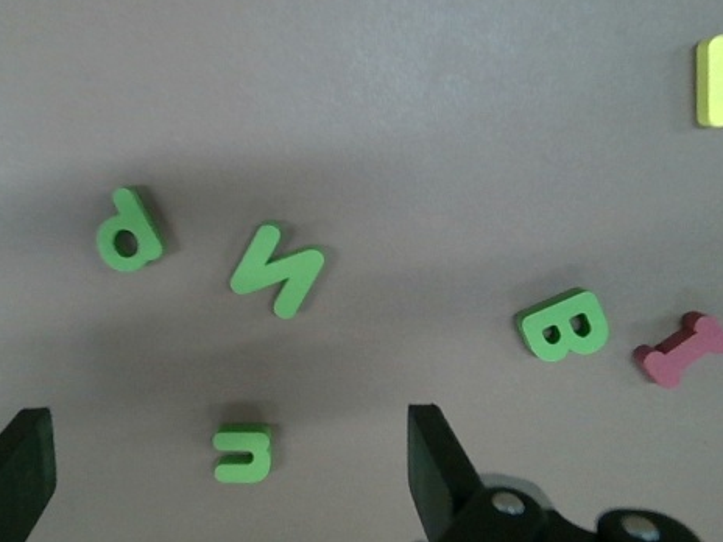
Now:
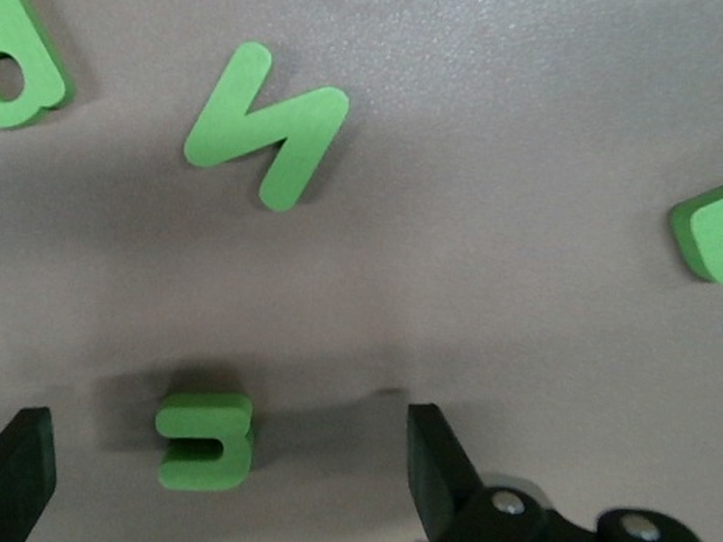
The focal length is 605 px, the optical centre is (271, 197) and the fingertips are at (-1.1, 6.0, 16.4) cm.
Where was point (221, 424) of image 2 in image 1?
[252, 442]
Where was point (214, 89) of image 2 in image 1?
[247, 250]
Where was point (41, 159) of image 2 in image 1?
[146, 289]
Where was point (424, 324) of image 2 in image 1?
[373, 382]
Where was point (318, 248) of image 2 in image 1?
[309, 338]
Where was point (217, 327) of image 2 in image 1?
[249, 384]
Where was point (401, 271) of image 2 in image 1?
[358, 352]
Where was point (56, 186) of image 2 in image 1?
[155, 304]
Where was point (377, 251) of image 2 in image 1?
[344, 340]
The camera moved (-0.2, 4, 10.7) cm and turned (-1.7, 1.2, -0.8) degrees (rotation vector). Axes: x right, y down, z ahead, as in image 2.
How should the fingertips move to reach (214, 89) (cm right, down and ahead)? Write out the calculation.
Match in image 1: (247, 250)
Lens distortion: small
Without the rotation = (247, 250) rotated by (1.7, -1.2, 0.8) degrees = (234, 232)
Disparity in y = 232 - 89 = 143 px
Pixels from centre = 232 - 197 = 35 px
Depth = (focal length × move down - pixels from centre × move ahead) / disparity = (605 × 4 - 35 × 10.7) / 143 = (2420 - 374.5) / 143 = 2045.5 / 143 = 14.3 cm
Right of the camera = (x - centre x) × depth / focal length = (214 - 271) × 14.3 / 605 = -1.3 cm
Down from the camera = (y - centre y) × depth / focal length = (89 - 197) × 14.3 / 605 = -2.6 cm
From the fingertips = (right, down, depth) - fingertips = (-1.3, -2.6, 14.3) - (-1.1, 6.0, 16.4) = (-0.2, -8.6, -2.1) cm
Is that point where the fingertips would close? no
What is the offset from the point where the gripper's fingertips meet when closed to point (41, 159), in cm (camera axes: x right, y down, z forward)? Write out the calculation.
Match in image 1: (146, 289)
Lens distortion: small
Without the rotation = (146, 289) rotated by (1.7, -1.2, 0.8) degrees = (132, 269)
Disparity in y = 269 - 159 = 110 px
Pixels from centre = 269 - 197 = 72 px
Depth = (focal length × move down - pixels from centre × move ahead) / disparity = (605 × 4 - 72 × 10.7) / 110 = (2420 - 770.4) / 110 = 1649.6 / 110 = 15.0 cm
Right of the camera = (x - centre x) × depth / focal length = (41 - 271) × 15.0 / 605 = -5.7 cm
Down from the camera = (y - centre y) × depth / focal length = (159 - 197) × 15.0 / 605 = -0.9 cm
From the fingertips = (right, down, depth) - fingertips = (-5.7, -0.9, 15.0) - (-1.1, 6.0, 16.4) = (-4.6, -6.9, -1.4) cm
Is that point where the fingertips would close? no
